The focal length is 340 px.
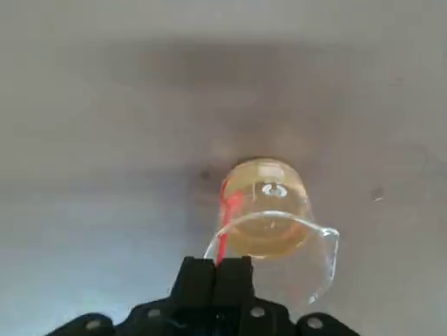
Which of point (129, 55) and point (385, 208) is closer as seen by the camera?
point (129, 55)

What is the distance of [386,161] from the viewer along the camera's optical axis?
10.82 inches

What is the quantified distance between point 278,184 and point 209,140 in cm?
6.9

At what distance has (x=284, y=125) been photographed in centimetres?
26.1

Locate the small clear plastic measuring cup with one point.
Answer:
(319, 256)

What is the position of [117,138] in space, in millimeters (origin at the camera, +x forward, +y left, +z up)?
(266, 83, 23)

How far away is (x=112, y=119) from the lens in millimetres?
260

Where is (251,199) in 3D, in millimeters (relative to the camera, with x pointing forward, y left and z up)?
(222, -19, -21)

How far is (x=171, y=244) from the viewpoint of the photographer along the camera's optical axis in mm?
313

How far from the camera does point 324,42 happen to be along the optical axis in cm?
23.4

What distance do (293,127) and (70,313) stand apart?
29.4 centimetres

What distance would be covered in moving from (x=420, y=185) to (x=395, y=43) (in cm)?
12.6

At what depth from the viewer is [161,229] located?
0.305 meters

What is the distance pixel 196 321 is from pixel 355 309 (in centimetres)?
30.8

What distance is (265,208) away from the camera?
21.5 centimetres

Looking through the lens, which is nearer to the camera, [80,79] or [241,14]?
[241,14]

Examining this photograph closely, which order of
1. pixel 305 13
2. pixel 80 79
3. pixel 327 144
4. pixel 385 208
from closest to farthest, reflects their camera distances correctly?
pixel 305 13, pixel 80 79, pixel 327 144, pixel 385 208

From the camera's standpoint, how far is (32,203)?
293mm
